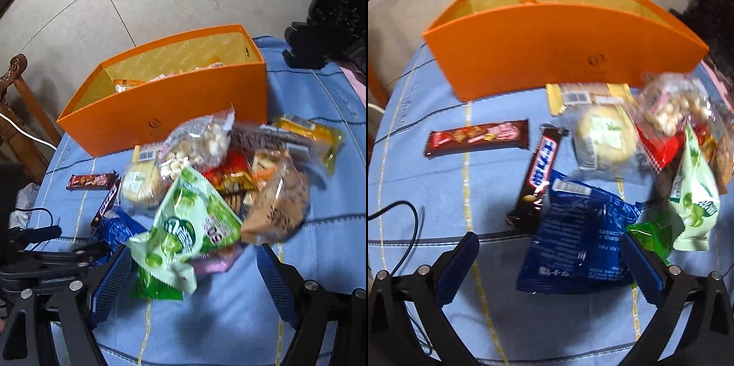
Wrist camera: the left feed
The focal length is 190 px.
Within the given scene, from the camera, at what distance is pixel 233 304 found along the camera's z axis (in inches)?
6.70

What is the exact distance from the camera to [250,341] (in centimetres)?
14.3

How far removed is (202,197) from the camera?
187mm

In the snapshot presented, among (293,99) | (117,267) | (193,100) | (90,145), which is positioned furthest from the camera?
(90,145)

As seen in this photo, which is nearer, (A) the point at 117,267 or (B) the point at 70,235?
(A) the point at 117,267

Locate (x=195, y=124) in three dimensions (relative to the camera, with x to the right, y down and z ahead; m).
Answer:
(0.012, -0.062, 0.197)

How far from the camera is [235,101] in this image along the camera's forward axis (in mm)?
229

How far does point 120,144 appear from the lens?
325 mm

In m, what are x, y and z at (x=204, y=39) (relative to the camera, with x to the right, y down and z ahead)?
(0.039, -0.300, 0.321)

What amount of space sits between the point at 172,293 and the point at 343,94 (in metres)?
0.453

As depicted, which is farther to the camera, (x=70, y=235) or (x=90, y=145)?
(x=90, y=145)

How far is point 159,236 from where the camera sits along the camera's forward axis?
0.600 feet

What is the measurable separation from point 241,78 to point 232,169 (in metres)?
0.112

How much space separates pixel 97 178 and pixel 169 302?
0.230m

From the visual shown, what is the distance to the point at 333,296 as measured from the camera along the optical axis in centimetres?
5.5

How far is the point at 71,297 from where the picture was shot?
62mm

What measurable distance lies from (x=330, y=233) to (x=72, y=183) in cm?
42.3

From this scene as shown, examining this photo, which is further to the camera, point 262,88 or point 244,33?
point 244,33

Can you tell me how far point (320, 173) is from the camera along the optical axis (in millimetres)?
206

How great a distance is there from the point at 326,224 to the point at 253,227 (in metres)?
0.106

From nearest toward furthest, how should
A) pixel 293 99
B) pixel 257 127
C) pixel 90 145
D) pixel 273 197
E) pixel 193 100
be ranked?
1. pixel 273 197
2. pixel 257 127
3. pixel 193 100
4. pixel 293 99
5. pixel 90 145

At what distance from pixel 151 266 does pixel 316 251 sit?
0.180 meters

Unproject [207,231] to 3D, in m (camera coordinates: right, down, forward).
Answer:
(0.022, 0.042, 0.164)
